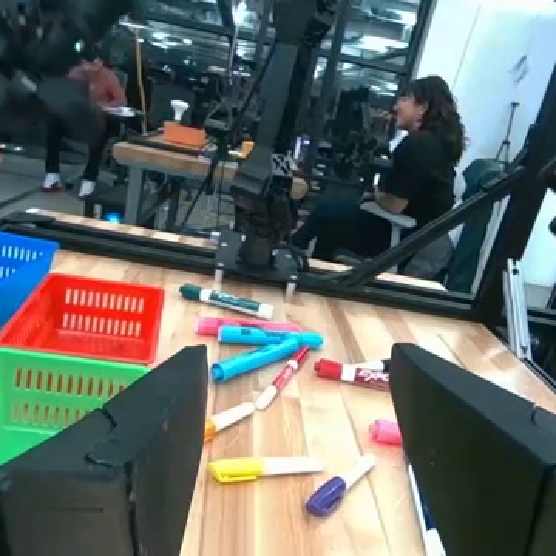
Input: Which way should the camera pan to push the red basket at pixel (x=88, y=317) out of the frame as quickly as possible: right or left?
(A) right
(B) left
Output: A
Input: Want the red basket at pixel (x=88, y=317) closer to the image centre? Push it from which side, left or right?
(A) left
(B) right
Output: A
